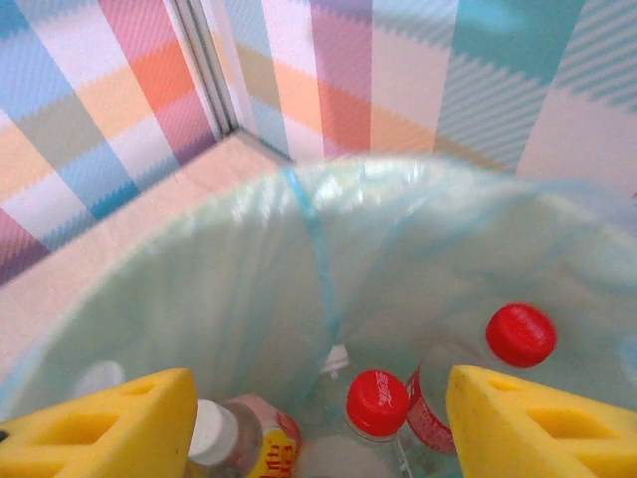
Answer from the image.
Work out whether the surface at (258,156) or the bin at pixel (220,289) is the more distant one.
the surface at (258,156)
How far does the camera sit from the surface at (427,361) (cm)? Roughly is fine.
26 centimetres
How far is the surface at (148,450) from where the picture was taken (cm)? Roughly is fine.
7 centimetres
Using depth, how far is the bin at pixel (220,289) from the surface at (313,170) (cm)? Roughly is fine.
8 centimetres
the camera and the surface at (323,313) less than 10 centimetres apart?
no
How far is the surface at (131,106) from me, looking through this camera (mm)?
615 millimetres
